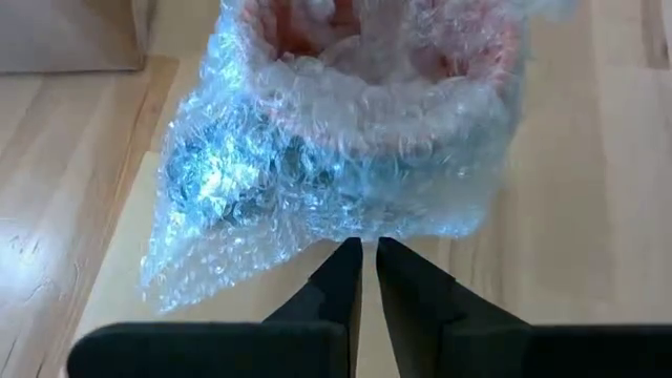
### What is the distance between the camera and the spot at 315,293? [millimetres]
~68 mm.

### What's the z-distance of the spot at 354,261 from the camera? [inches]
~3.4 in.

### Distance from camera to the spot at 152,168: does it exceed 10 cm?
Yes.

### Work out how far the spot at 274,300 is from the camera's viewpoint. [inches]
~7.1 in.

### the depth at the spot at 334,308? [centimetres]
~6.2 cm.

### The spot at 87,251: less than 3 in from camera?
No.

